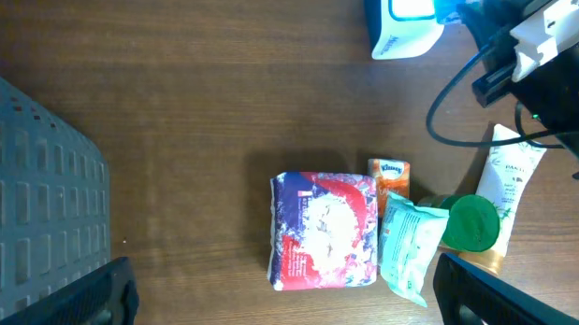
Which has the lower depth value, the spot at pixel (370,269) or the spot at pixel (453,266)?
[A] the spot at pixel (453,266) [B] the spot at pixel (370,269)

A

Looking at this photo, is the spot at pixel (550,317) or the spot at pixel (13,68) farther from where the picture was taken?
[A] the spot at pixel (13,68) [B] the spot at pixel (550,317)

A

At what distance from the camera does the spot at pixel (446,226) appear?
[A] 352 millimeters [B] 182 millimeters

A

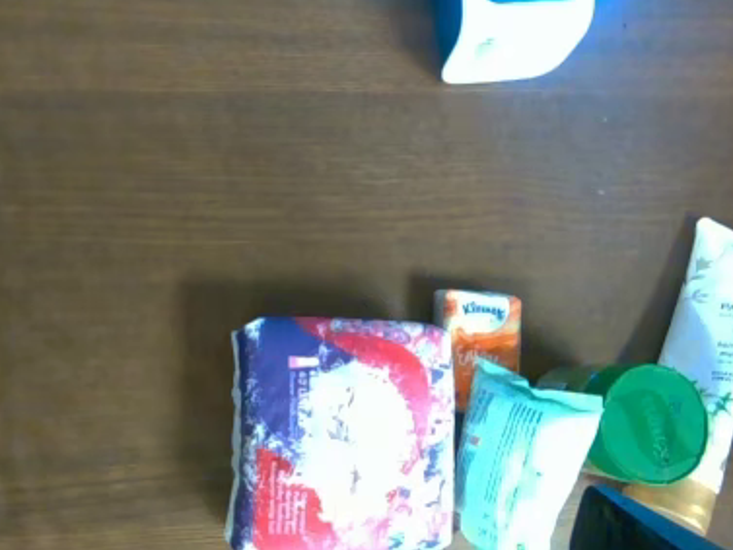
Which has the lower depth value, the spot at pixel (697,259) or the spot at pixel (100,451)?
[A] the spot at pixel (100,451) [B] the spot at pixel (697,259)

A

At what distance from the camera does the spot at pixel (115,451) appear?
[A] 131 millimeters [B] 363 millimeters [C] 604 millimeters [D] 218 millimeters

B

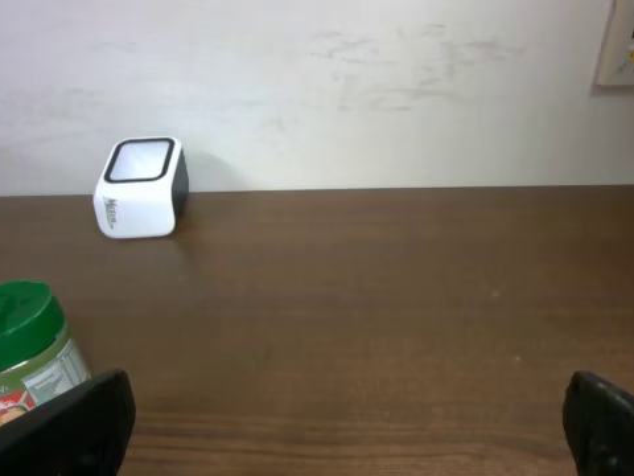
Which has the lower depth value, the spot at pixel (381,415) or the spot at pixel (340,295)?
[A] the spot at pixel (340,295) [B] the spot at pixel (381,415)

B

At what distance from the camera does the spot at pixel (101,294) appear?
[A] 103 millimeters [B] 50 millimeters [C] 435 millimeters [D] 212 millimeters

C

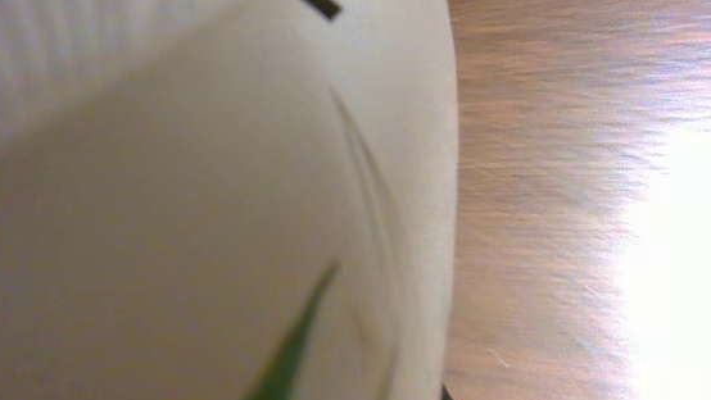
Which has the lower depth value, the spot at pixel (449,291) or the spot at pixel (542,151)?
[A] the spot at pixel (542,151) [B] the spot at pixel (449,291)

A

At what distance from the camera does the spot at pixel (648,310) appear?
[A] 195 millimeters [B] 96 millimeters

B

